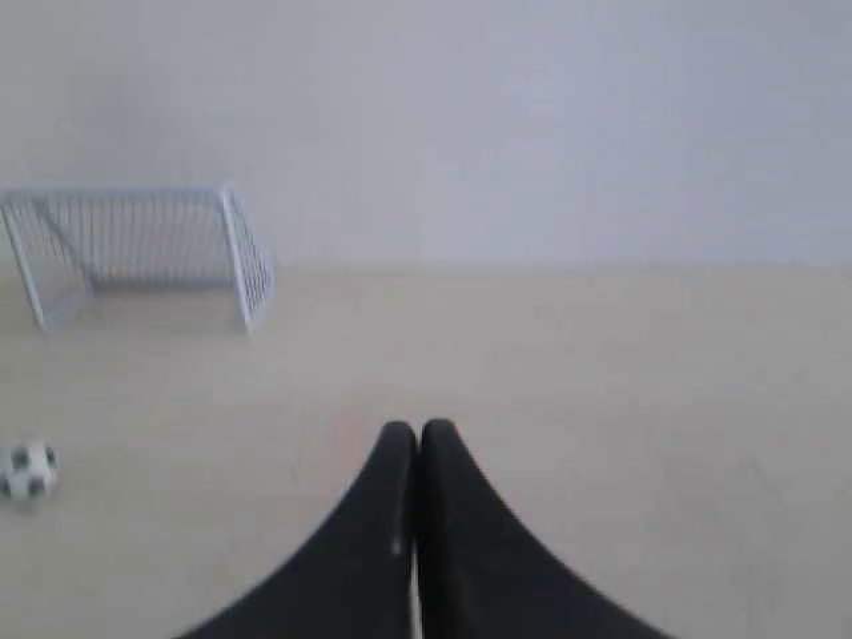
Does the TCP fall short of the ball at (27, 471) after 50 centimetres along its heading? no
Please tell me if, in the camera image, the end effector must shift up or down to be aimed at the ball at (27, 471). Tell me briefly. Needs to go down.
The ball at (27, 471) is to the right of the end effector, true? no
